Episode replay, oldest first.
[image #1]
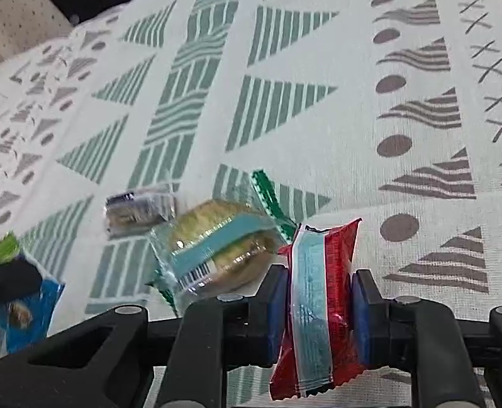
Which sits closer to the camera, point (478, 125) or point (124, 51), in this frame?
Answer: Looks like point (478, 125).
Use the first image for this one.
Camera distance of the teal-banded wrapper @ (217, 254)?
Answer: Approximately 0.222 m.
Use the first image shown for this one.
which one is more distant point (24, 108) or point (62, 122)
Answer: I think point (24, 108).
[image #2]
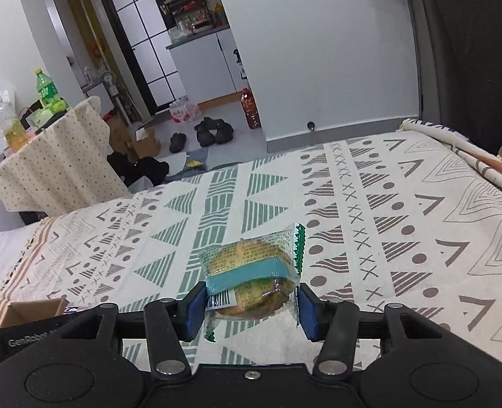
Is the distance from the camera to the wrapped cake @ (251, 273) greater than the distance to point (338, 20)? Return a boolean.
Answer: False
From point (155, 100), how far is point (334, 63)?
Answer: I'd say 2.534 m.
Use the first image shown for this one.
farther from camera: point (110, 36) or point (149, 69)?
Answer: Looks like point (110, 36).
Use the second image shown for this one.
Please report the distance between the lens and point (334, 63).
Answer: About 1.228 m.
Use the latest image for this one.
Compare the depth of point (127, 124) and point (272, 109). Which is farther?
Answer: Point (127, 124), I'd say.
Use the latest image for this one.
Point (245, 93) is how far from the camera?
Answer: Its depth is about 1.735 m.
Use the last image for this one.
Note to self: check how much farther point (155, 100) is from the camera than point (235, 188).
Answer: 2.609 m.
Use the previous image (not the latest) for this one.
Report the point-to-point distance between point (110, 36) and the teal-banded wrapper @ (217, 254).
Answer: Roughly 0.370 m in a straight line.
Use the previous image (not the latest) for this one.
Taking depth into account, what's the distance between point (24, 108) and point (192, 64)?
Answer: I get 0.267 m.
